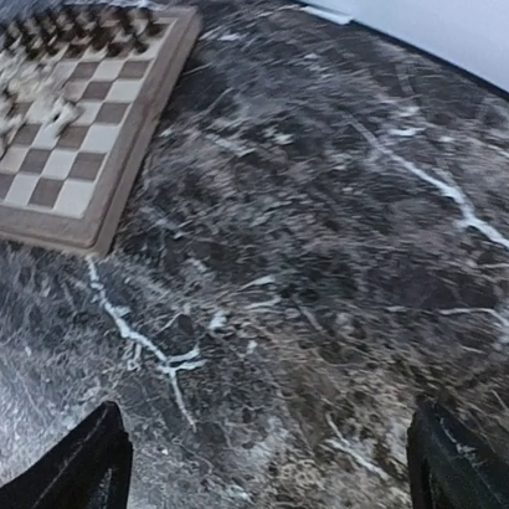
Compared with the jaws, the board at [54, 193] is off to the left.
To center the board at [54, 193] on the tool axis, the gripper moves 18.3 centimetres left and 4.1 centimetres down.
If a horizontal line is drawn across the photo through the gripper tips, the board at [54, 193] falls above it.
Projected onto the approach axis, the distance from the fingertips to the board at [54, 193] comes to 24.3 centimetres.
